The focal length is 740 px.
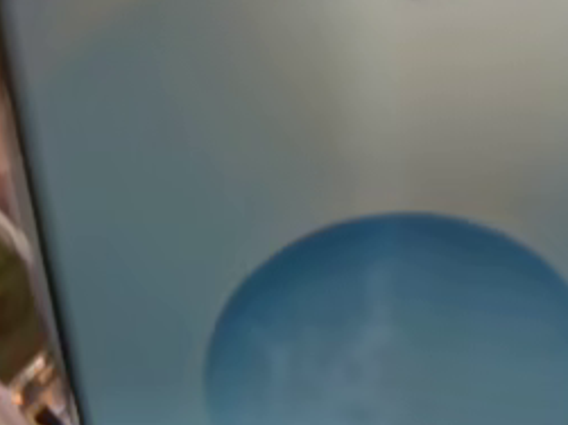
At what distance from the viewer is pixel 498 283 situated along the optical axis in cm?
7.5

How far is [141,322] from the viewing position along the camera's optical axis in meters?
0.08

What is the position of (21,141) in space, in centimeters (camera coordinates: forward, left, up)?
(8.0, 2.6, 0.7)

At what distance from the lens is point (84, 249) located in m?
0.08

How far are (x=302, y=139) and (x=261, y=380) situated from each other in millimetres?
28

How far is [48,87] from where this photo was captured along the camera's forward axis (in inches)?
3.01

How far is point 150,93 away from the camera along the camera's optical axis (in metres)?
0.07

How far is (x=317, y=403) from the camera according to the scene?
82mm

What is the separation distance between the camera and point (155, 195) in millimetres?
78

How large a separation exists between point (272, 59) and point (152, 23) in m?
0.01

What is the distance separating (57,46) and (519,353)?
56mm

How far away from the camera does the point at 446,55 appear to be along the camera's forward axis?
6.9 cm

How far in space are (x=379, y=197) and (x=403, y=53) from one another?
14 mm

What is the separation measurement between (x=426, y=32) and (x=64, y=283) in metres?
0.05

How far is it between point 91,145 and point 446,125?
0.116 ft

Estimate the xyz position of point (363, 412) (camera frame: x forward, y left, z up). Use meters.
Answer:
(0.082, -0.009, -0.023)

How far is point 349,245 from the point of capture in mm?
77

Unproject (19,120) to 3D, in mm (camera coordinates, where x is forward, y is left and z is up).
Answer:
(79, 26, 9)
